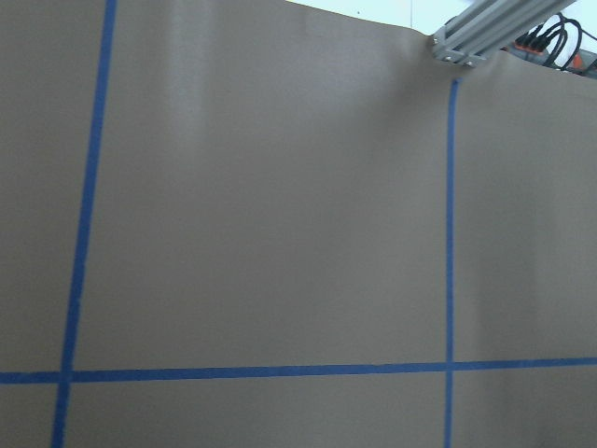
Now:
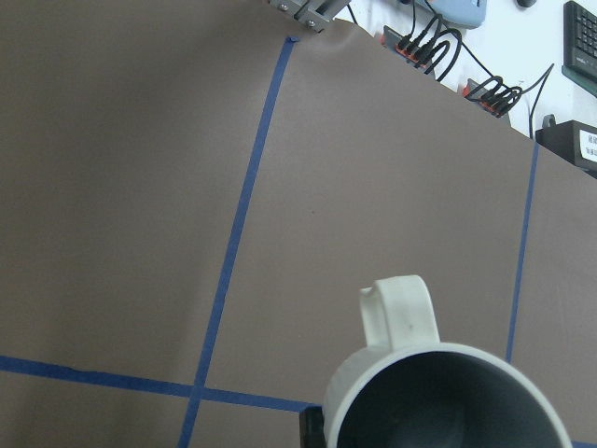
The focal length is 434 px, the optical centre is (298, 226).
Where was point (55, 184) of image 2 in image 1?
[334, 240]
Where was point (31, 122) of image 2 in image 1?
[310, 201]
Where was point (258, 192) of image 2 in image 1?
[457, 210]
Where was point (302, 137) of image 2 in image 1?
[478, 157]
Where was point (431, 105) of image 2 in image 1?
[568, 98]
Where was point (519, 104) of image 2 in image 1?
out of view
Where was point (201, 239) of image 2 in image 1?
[428, 255]
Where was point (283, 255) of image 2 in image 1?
[483, 254]
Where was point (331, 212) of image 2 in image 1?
[511, 211]
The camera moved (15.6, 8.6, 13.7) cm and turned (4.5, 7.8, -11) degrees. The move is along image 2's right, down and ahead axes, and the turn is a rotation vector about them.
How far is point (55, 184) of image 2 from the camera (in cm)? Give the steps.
Match in image 1: (334, 240)
Lens distortion: small
With the camera's turn undone = (334, 240) rotated by (-4.5, -7.8, 11) degrees = (269, 275)
Parallax in x = 269 − 55 = 214 px
Pixels from centre = 269 − 298 = -29 px
Depth = (focal length × move right − pixels from centre × move ahead) ÷ parallax = (434 × 15.6 − (-29) × 13.7) ÷ 214 = (6770.4 − (-397.3)) ÷ 214 = 7167.7 ÷ 214 = 33.5 cm
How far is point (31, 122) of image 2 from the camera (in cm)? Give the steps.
Match in image 1: (310, 201)
Lens distortion: small
With the camera's turn undone = (310, 201) rotated by (-4.5, -7.8, 11) degrees = (252, 232)
Parallax in x = 252 − 31 = 221 px
Pixels from centre = 252 − 298 = -46 px
Depth = (focal length × move right − pixels from centre × move ahead) ÷ parallax = (434 × 15.6 − (-46) × 13.7) ÷ 221 = (6770.4 − (-630.2)) ÷ 221 = 7400.6 ÷ 221 = 33.5 cm
